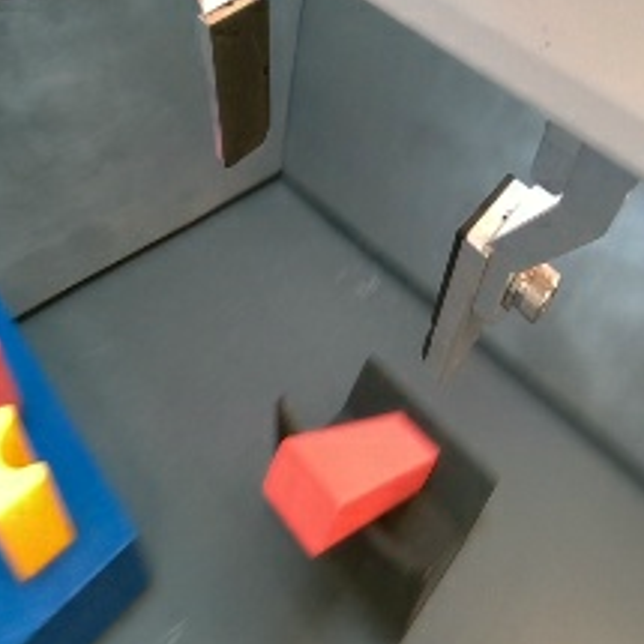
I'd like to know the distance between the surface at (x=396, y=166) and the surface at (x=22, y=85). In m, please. Best guess: 0.376 m.
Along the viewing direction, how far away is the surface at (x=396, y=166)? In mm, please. I'd estimate 520 mm.
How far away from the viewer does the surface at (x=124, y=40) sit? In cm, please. Depth: 48.0 cm.
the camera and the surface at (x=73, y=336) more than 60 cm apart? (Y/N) N.
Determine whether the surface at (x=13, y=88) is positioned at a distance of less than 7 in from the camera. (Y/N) N.
